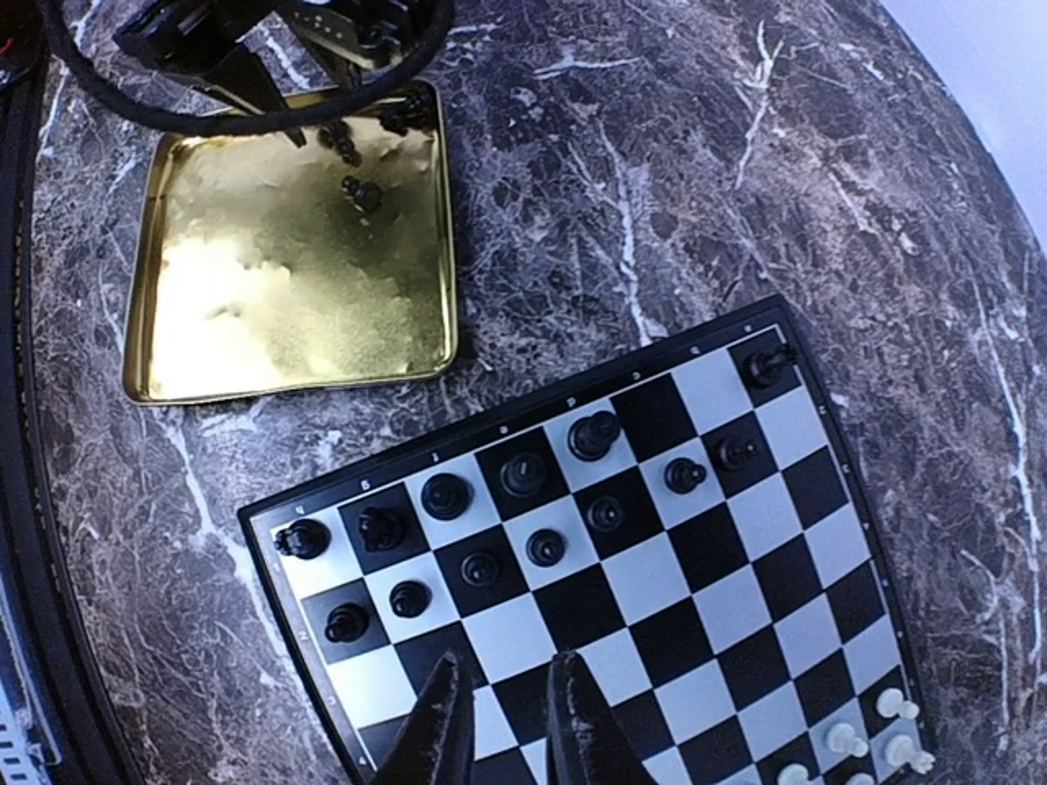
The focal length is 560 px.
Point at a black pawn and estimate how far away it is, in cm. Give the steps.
Pixel: (591, 437)
Opposite edges: (570, 448), (619, 424)
Size in the image = sqrt((619 - 570)**2 + (448 - 424)**2) = 55 px
Physical size ~ 2.3 cm
Distance = focal length * physical size / size in the image = 560 * 2.3 / 55 = 23.4 cm
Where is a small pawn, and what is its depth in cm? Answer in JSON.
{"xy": [892, 704], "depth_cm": 20.9}
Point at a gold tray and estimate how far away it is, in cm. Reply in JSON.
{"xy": [270, 287], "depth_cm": 26.3}
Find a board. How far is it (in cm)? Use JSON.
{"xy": [728, 612], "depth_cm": 22.4}
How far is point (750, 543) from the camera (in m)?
0.231
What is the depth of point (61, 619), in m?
0.222
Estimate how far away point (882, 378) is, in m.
0.268
